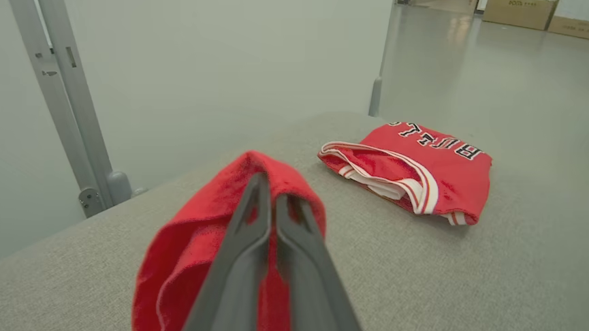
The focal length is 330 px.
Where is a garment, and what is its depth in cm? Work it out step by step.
Position in the image: (423, 168)
Endpoints: (341, 141), (487, 194)
Size in the image = sqrt((487 - 341)^2 + (194 - 141)^2) = 155 px
Real size ≈ 17.0 cm
Distance from the camera = focal length * real size / size in the image = 330 * 17.0 / 155 = 36.2 cm
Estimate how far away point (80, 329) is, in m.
0.248
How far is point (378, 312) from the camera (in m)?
0.273
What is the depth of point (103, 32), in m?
0.476
